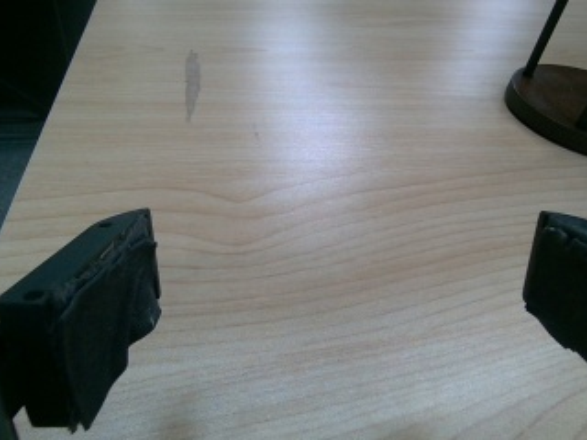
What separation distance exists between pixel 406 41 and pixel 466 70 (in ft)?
0.202

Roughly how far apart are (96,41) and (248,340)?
10.08 inches

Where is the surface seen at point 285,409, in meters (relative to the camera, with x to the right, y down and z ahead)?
(-0.002, 0.055, 0.115)

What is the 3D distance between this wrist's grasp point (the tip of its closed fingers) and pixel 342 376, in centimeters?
4.3

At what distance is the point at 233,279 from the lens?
0.146 metres

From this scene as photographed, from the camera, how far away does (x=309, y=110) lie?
0.237m

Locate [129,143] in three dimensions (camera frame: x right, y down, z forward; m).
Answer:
(-0.082, -0.038, 0.200)

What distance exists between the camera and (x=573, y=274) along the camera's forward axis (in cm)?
7.6

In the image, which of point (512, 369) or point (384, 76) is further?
point (384, 76)

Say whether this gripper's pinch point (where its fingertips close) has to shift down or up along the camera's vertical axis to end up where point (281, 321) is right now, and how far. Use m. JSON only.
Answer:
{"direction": "down", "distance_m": 0.027}

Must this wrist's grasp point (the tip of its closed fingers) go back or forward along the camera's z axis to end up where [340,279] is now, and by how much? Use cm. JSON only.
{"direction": "forward", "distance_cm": 3.7}

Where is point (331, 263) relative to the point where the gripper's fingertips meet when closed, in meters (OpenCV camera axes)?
(0.003, 0.009, 0.042)

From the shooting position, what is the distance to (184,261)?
0.494ft

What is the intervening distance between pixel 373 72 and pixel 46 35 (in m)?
1.106

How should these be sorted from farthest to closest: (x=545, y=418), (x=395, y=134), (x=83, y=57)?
(x=83, y=57)
(x=395, y=134)
(x=545, y=418)

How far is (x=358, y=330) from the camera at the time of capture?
13.5cm

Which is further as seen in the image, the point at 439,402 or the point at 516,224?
the point at 516,224

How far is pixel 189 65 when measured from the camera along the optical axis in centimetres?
26.6

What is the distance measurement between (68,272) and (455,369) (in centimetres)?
11.7

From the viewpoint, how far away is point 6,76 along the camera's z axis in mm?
1118

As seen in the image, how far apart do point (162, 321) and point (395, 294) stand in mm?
83

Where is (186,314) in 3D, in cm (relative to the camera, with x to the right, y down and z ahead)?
(-3.6, 3.2, 13.5)

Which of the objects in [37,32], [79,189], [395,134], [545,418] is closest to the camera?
[545,418]

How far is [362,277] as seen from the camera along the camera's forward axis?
0.497 ft

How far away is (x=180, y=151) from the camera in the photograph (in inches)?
7.82

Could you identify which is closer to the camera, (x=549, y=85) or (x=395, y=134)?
(x=395, y=134)

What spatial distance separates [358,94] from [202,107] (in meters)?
0.100
